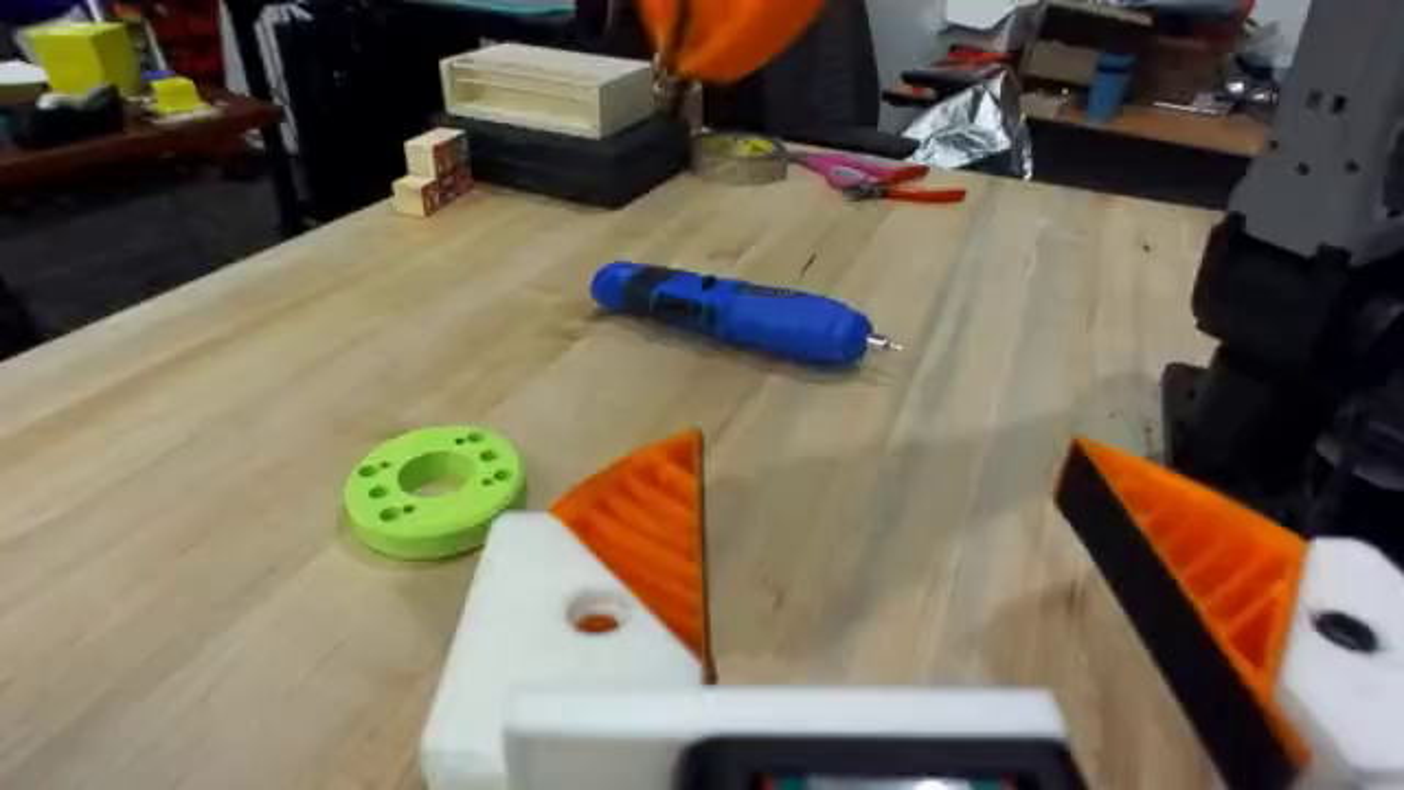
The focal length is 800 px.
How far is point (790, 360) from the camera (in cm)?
55.4
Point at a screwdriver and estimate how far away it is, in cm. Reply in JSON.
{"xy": [801, 328], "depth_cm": 52.5}
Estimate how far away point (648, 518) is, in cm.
16.5
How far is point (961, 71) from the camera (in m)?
1.71
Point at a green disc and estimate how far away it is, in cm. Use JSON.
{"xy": [435, 481], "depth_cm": 42.9}
